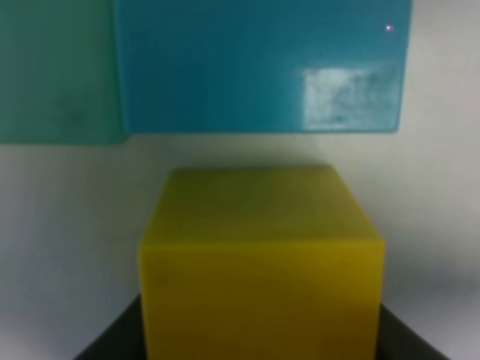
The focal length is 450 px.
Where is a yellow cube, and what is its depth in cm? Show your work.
Position in the image: (259, 259)
Edges: (139, 262), (383, 262)
Span in pixels = 383 − 139 = 244 px
Physical span ≈ 4.1 cm
Depth = focal length × physical span ÷ span in pixels = 450 × 4.1 ÷ 244 = 7.6 cm
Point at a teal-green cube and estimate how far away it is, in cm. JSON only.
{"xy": [61, 71], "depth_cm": 6.3}
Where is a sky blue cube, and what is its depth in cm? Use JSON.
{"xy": [259, 63], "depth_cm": 6.2}
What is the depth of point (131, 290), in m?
0.12
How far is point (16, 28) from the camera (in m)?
0.06
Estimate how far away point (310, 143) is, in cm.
10.9
